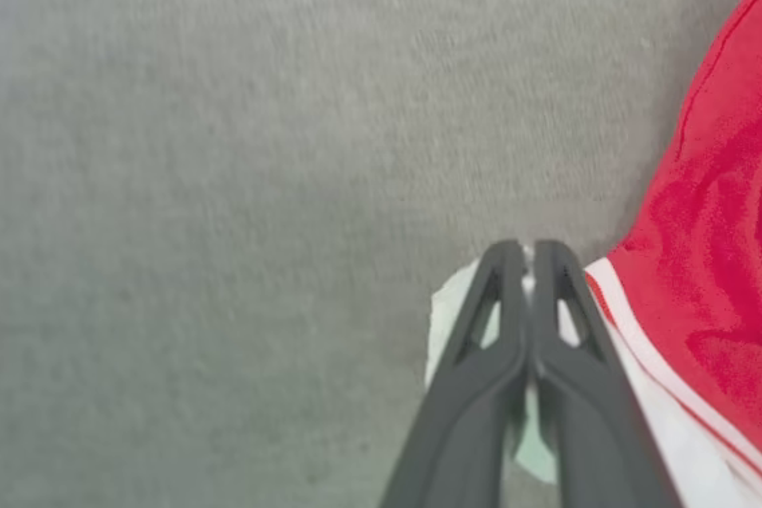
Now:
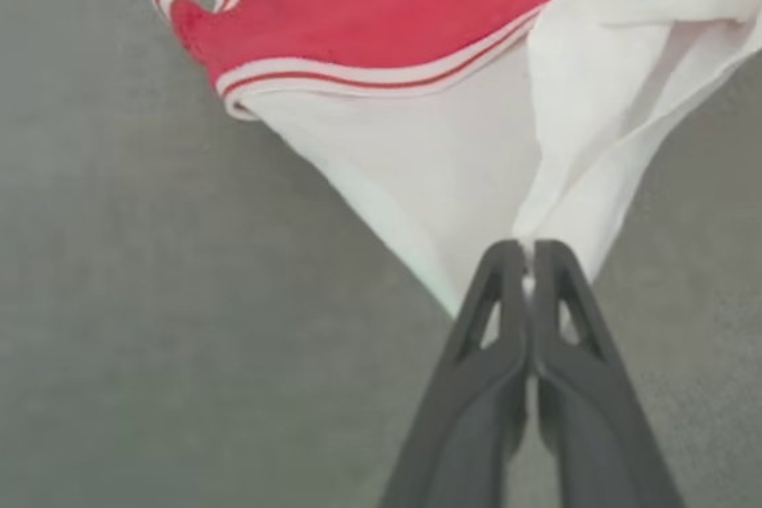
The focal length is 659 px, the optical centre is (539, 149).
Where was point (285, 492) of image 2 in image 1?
out of view
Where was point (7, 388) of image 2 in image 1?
out of view
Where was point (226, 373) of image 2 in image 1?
[140, 384]
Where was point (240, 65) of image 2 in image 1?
moved
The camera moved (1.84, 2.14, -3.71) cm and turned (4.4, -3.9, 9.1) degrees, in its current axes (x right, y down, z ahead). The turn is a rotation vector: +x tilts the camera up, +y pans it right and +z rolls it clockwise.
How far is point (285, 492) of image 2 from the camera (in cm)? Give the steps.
Same point in image 1: out of view, so can't triangulate
Depth ≈ 21.6 cm
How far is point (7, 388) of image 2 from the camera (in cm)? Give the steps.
Same point in image 1: out of view, so can't triangulate
Depth ≈ 21.7 cm
